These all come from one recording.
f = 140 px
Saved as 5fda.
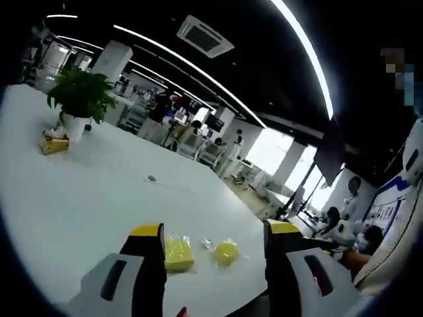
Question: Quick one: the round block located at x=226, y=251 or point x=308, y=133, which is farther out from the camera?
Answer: Point x=308, y=133.

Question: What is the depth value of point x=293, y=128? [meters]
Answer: 4.19 metres.

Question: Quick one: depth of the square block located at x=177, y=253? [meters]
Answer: 0.27 metres.

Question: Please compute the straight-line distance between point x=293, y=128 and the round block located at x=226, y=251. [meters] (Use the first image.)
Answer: 4.84 metres.

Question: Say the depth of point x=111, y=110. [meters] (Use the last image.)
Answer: 2.27 metres.

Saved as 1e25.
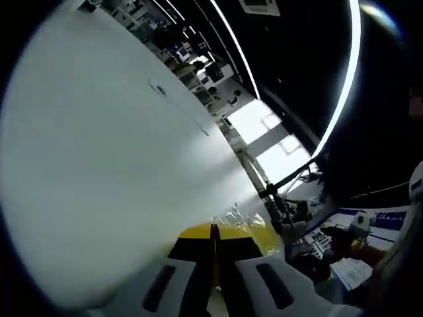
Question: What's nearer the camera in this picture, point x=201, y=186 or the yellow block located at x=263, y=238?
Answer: Point x=201, y=186.

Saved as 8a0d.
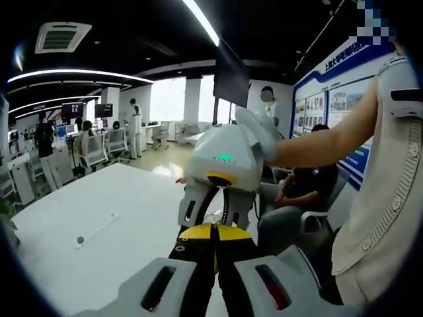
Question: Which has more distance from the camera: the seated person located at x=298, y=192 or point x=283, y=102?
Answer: Point x=283, y=102.

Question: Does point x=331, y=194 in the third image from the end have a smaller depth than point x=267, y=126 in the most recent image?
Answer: No.

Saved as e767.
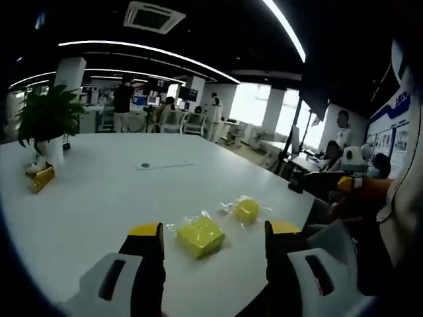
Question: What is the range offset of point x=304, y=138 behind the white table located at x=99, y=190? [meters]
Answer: 1.38 metres.

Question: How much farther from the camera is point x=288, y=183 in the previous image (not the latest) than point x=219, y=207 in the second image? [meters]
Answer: 0.86 metres.

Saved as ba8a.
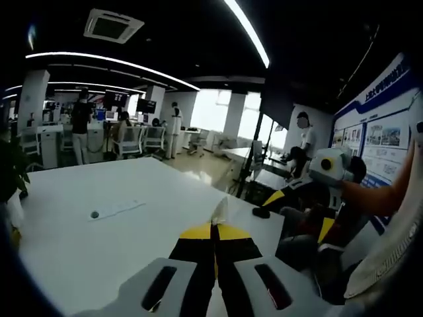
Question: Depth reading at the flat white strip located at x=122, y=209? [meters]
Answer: 0.47 metres.

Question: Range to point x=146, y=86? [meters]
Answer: 5.79 metres.

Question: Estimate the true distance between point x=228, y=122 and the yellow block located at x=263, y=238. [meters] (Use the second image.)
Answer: 5.10 metres.

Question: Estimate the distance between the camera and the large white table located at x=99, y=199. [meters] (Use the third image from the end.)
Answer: 0.54 metres.

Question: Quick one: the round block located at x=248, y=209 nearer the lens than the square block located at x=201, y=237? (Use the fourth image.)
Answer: No.

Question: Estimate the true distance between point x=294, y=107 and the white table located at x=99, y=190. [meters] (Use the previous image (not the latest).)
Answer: 5.37 metres.

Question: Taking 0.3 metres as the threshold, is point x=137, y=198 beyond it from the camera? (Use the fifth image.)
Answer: Yes.

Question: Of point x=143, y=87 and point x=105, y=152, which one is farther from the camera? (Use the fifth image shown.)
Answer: Point x=143, y=87.

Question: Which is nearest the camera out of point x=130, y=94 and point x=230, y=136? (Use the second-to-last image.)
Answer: Point x=130, y=94.

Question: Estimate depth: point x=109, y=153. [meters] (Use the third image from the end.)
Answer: 2.55 metres.

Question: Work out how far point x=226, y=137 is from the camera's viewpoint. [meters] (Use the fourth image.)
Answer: 5.25 metres.

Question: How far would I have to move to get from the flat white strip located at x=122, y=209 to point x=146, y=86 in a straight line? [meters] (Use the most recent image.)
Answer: 7.25 metres.

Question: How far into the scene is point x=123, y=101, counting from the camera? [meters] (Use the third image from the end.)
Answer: 5.34 metres.

